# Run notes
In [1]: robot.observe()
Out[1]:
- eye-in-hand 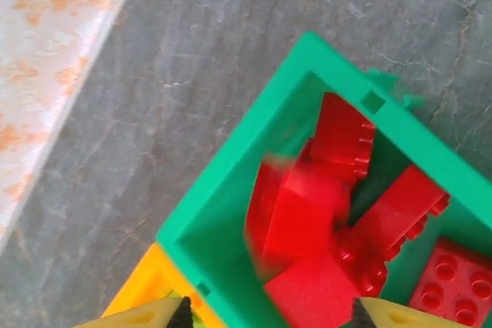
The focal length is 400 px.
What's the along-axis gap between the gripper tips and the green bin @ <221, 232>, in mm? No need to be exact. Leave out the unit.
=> 98
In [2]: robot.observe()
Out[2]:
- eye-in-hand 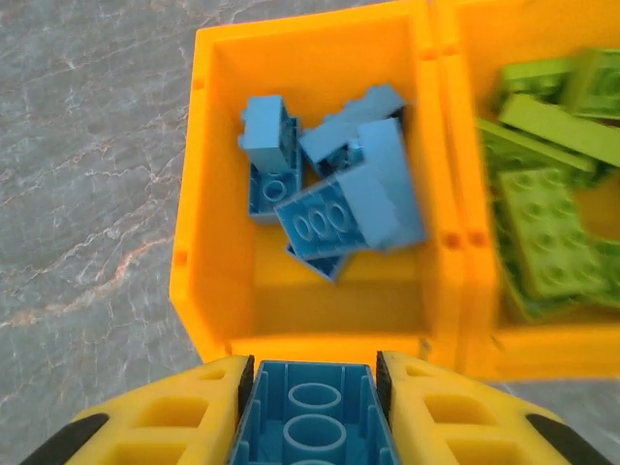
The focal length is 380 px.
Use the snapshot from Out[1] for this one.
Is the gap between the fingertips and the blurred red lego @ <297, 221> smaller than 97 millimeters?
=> yes
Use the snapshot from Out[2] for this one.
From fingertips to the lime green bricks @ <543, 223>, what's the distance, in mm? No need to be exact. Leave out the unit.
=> 147
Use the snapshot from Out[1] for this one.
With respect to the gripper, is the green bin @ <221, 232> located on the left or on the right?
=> left
